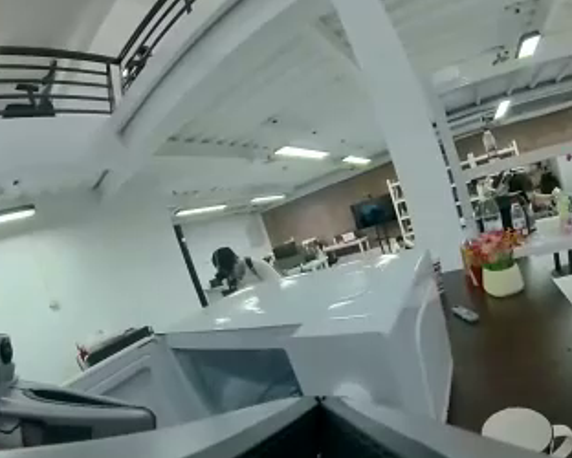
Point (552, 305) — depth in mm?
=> 454 millimeters
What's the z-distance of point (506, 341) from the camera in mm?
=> 416 millimeters
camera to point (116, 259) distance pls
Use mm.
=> 3372 millimeters
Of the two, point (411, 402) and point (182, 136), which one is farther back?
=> point (182, 136)
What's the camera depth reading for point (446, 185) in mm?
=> 1042 millimeters
